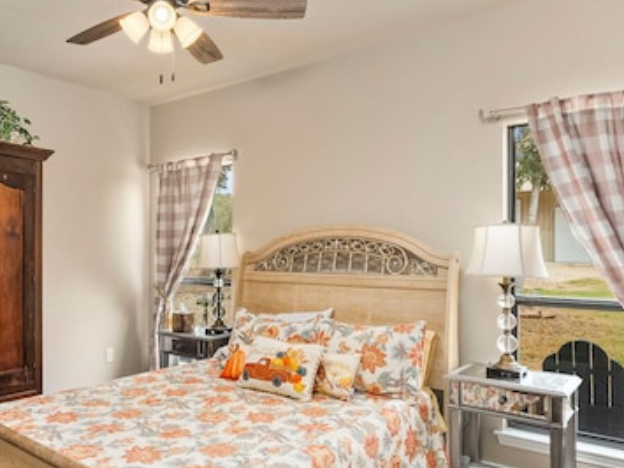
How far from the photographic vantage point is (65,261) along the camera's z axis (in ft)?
14.7

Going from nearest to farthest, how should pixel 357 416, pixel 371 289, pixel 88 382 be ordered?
pixel 357 416 → pixel 371 289 → pixel 88 382

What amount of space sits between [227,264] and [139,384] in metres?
1.35

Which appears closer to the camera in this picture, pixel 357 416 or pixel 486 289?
pixel 357 416

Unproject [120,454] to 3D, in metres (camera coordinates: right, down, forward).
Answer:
(-0.74, 0.85, 1.99)

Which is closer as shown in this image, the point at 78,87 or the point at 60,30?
the point at 60,30

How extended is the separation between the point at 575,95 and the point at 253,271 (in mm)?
2362

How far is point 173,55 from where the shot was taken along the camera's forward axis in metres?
4.01

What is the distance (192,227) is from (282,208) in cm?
91

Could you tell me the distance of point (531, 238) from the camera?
302cm

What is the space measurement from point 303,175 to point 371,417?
6.98 ft

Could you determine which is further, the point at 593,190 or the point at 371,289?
the point at 371,289

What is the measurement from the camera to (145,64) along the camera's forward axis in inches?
164

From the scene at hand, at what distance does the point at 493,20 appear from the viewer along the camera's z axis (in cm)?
353

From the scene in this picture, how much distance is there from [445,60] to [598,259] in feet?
5.03

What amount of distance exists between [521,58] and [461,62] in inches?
13.7

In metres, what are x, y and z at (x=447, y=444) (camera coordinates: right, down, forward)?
(0.74, 1.17, 3.09)

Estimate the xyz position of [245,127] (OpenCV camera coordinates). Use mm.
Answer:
(-572, -877, 4571)

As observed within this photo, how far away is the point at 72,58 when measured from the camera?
4.01 meters

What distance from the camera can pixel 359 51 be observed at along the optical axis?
13.1 ft

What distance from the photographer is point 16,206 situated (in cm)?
368

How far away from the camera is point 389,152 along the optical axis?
3.84m

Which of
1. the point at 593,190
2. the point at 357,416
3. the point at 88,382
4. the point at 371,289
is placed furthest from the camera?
the point at 88,382
